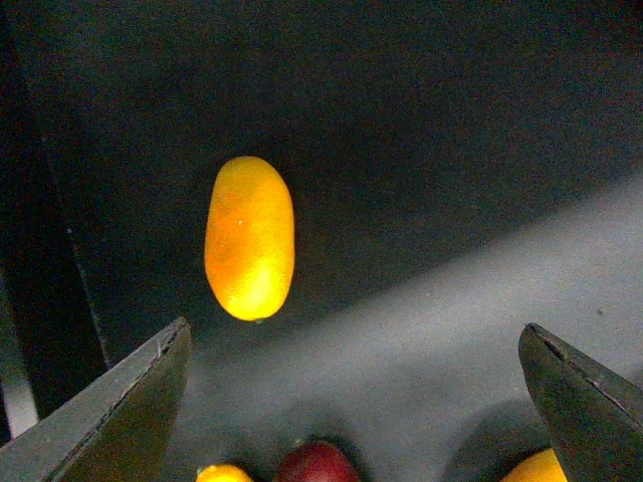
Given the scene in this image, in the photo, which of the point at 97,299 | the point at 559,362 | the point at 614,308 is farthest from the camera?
the point at 97,299

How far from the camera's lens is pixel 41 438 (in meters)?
0.062

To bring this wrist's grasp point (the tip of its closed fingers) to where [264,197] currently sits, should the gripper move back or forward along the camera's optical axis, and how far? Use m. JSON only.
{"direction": "forward", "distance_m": 0.158}

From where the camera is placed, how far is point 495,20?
0.275 metres

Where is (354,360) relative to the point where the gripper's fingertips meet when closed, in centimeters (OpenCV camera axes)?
(1.4, 5.7, 17.6)

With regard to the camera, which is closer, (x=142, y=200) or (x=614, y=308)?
(x=614, y=308)

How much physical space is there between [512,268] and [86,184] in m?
0.348

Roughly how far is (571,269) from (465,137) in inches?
4.29

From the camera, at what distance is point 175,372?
8.9 cm

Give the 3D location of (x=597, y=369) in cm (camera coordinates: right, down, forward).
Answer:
(5.6, 2.5, 8.1)

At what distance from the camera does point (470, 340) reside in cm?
25.8

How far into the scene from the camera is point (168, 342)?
0.284 ft

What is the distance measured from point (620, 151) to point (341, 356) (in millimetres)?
222

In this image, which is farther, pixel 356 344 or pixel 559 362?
pixel 356 344

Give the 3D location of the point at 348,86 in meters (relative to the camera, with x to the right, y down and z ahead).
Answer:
(0.020, -0.120, 0.300)

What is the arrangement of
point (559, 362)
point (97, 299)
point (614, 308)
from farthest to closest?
point (97, 299) > point (614, 308) > point (559, 362)

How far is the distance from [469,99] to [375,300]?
154mm

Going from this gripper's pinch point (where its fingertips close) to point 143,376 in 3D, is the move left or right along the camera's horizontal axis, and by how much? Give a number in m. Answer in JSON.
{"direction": "left", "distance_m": 0.042}

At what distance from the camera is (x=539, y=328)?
95 millimetres

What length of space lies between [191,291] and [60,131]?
0.665 ft

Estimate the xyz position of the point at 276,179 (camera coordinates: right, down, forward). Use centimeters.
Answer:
(-3.1, -4.5, 27.3)

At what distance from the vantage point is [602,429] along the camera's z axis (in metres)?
0.075

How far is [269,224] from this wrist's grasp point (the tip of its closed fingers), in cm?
16.4

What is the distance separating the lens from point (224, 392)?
29.3 centimetres

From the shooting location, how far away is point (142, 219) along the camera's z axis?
1.081 ft

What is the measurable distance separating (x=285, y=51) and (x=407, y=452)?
0.308 metres

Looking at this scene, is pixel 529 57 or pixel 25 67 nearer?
pixel 529 57
